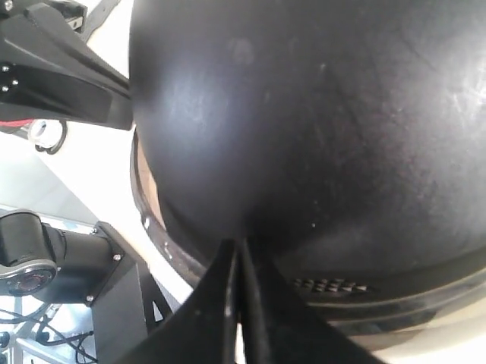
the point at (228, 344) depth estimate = 2.6 in
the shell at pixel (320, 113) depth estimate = 4.1 in
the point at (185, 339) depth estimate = 2.6 in
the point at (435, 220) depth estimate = 4.0 in
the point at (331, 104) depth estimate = 4.0 in
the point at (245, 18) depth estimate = 4.3 in
